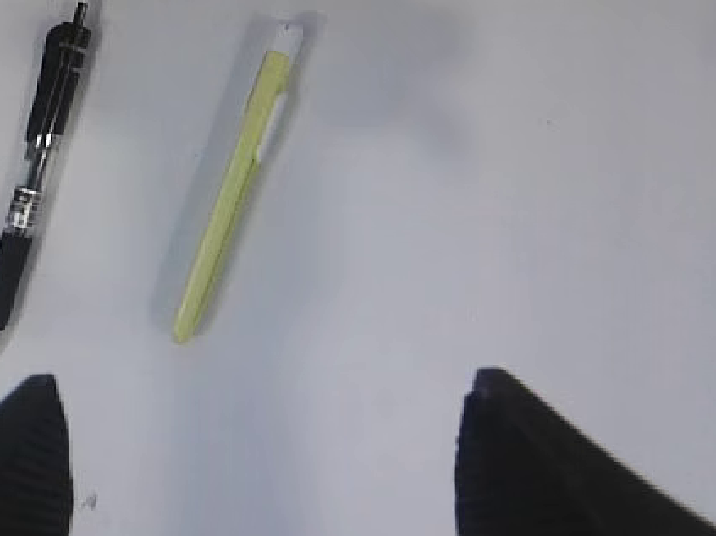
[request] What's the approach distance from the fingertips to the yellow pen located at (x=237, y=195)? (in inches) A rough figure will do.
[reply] 7 in in the pointing direction.
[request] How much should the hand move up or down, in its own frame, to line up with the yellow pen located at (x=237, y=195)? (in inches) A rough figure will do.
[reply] Move 2 in down.
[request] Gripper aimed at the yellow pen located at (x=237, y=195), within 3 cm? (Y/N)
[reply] N
